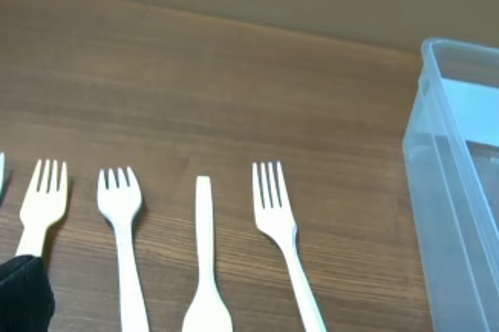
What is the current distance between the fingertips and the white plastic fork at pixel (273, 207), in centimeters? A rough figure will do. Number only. 26
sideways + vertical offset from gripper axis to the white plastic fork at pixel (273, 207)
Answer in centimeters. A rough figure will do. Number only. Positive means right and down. [-1, 15]
